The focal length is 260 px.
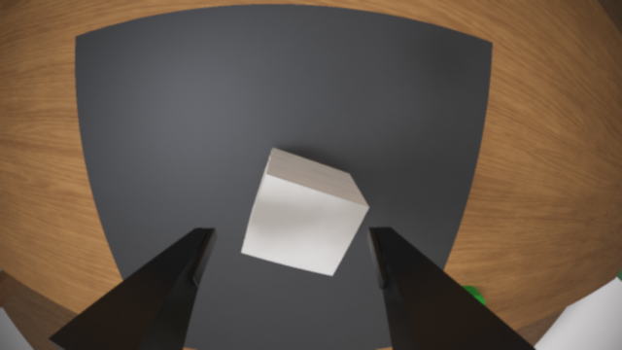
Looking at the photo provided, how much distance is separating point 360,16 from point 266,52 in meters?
0.07

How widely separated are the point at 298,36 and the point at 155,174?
0.14 m

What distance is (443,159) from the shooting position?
189 mm

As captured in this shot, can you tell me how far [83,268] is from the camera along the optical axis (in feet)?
0.68

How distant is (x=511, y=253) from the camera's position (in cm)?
24.4

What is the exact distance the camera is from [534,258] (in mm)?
257

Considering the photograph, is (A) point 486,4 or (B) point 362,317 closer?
(A) point 486,4

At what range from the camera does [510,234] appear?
0.761 feet

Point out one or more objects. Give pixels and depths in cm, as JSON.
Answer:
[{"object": "block", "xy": [303, 214], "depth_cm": 13.7}]

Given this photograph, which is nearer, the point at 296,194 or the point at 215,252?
the point at 296,194

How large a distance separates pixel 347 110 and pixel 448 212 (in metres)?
0.13

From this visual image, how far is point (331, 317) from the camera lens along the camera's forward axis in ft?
0.80

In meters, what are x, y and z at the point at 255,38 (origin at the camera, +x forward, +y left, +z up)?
(0.149, 0.036, 0.088)

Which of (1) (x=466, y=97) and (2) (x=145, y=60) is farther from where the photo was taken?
(1) (x=466, y=97)

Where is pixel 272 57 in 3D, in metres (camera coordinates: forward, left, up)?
(0.155, 0.025, 0.075)

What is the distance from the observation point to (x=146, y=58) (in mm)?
145

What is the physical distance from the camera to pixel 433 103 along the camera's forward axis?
0.566 feet

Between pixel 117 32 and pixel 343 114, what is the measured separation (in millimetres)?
181
